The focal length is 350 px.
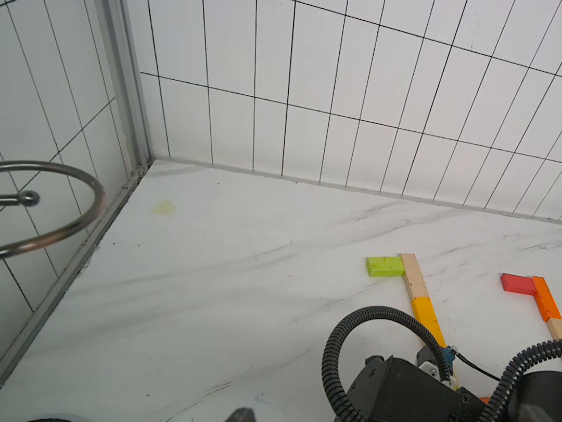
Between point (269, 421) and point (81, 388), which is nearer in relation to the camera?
point (269, 421)

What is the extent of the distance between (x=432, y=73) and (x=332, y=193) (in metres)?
0.280

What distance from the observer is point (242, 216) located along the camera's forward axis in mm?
631

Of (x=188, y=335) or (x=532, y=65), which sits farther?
(x=532, y=65)

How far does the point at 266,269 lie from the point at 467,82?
469 mm

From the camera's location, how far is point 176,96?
2.285 ft

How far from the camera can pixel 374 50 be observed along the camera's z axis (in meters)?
0.588

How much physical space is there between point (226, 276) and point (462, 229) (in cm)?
45.4

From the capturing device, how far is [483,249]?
2.004ft

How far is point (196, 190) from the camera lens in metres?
0.669

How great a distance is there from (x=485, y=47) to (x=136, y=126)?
0.626 m

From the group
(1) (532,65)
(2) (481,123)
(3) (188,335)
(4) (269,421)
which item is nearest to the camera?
(4) (269,421)

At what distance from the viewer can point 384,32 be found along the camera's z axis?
568 millimetres

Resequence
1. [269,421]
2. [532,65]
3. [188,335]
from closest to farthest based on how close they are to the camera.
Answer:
1. [269,421]
2. [188,335]
3. [532,65]

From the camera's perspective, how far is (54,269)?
1.902ft

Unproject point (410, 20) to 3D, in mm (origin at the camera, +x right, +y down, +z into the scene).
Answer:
(212, -293, 550)

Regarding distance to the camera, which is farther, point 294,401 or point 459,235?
point 459,235

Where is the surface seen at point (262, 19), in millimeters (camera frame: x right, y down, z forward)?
(-21, -283, 595)

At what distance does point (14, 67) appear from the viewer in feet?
1.581

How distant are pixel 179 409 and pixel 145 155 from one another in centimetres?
46.5

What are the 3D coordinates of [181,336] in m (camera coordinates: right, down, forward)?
(-0.113, 0.145, 0.475)

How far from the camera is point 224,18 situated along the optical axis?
0.606 m

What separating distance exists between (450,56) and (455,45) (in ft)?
0.062
